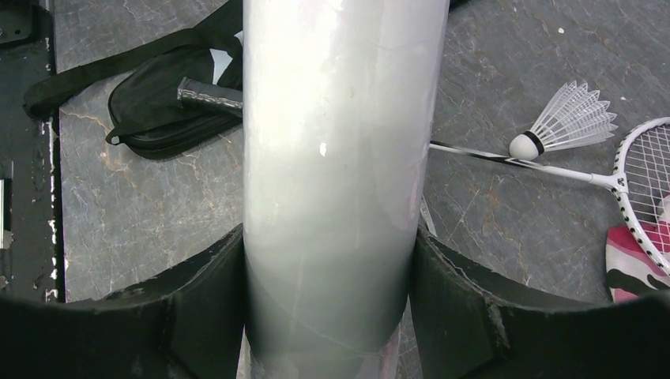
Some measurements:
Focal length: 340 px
Relative to the racket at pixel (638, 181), is a leftward gripper move in the camera view a move away from or toward it?
Away from.

As seen from the camera, a string stretched from the shuttlecock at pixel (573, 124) to the gripper would run in which direction, right or left?
Left.

If your eyes travel up the frame, which of the racket or the shuttlecock is the final one they meet?
The shuttlecock.

If columns are counted from the image's right edge, is the long white tube's column number minus the shuttlecock's positive or negative?
Positive.

If the wrist camera were rolled a half turn about its viewing axis before the shot, which side of the racket would the long white tube appear on, right or left?
Right.

With only the camera's flash lighting them and equally reflective surfaces, which should I tell someone will look brighter, the racket or the long white tube?
The long white tube.

